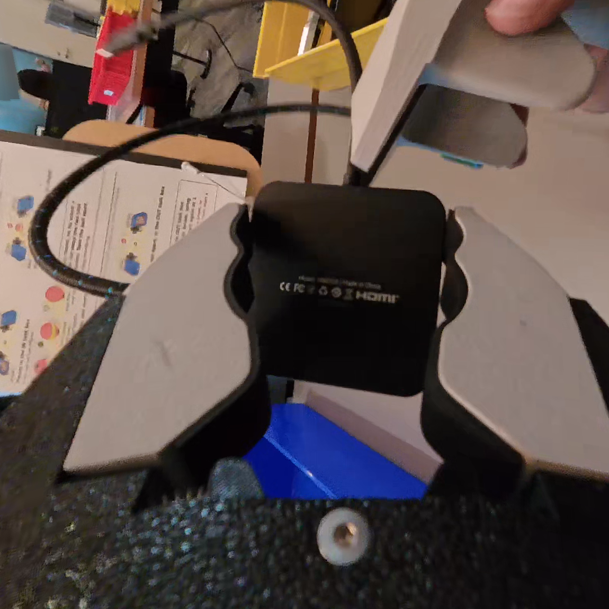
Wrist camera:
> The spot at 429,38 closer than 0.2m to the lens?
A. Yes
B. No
A
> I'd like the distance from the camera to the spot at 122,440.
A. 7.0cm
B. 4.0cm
A
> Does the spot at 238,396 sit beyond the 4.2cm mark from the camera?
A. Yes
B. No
A
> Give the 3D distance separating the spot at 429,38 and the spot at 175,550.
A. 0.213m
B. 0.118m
B
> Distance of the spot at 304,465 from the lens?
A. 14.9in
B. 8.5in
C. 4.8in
A
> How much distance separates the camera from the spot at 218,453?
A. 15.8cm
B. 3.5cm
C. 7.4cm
C
